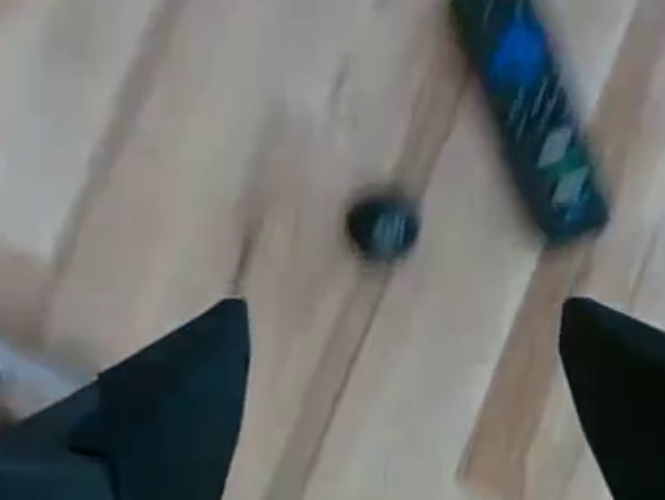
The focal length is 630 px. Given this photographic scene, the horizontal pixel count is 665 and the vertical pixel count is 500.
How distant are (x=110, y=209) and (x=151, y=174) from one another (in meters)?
0.02

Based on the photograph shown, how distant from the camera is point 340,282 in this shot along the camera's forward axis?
30.5 centimetres

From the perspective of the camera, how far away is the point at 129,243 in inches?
11.32

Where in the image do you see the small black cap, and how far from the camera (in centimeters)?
(381, 227), 29.2 centimeters

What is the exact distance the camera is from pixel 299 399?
11.99 inches

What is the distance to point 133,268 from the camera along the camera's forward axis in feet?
0.95

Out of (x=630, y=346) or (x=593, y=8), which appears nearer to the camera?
(x=630, y=346)

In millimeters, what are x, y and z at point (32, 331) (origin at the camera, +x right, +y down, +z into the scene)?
(-132, 35, 282)

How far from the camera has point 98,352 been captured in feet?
0.94

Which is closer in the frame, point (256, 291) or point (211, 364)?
point (211, 364)

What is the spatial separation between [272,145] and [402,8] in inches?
3.66

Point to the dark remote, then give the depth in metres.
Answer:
(529, 108), 0.296 metres

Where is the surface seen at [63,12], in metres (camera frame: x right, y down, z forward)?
(-0.119, -0.105, 0.277)

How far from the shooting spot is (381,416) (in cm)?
31.2

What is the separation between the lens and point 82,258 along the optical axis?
28.5 centimetres

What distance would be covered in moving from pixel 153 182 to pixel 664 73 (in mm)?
269

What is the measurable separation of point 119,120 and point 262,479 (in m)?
0.18

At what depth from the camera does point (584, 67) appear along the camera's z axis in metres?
0.32

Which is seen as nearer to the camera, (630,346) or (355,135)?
(630,346)
